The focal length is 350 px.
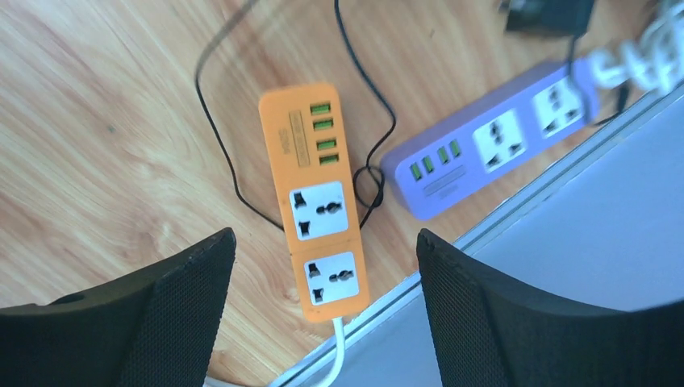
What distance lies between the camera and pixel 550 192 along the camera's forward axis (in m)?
0.327

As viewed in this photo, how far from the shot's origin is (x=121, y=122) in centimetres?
21.5

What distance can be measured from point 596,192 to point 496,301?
314 mm

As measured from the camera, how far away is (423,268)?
0.452 ft

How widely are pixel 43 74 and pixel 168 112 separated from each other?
0.226ft

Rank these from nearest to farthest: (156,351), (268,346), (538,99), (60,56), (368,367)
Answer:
(156,351) < (60,56) < (538,99) < (268,346) < (368,367)

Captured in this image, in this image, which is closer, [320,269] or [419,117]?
[320,269]

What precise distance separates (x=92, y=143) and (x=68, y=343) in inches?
7.82

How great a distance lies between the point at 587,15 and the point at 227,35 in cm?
23.7

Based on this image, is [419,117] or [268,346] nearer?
[419,117]

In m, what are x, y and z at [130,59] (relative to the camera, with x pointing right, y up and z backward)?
(-0.125, 0.080, -0.207)

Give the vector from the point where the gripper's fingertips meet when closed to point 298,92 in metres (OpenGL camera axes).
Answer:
(-0.018, 0.078, -0.055)

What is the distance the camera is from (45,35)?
195 mm

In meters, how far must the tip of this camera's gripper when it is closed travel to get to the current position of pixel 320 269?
0.089

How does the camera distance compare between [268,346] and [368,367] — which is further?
[368,367]

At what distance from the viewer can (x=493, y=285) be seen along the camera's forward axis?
0.086m

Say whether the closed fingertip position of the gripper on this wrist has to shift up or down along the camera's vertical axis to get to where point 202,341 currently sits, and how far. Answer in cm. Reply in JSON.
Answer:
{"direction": "down", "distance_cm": 3.0}

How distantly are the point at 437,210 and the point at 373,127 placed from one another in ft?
0.244

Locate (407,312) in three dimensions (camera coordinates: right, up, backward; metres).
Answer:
(0.064, -0.113, -0.323)

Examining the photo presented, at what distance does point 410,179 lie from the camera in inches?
9.19

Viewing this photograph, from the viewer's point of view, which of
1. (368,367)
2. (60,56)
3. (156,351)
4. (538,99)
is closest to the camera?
(156,351)

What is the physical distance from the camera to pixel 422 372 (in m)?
0.283

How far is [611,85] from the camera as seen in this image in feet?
0.863

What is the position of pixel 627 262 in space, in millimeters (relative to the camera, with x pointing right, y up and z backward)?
(214, -53, -255)

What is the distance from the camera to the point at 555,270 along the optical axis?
0.919 feet

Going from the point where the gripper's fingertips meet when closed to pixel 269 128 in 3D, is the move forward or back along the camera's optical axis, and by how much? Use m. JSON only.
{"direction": "forward", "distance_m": 0.057}

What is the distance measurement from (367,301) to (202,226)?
0.127 m
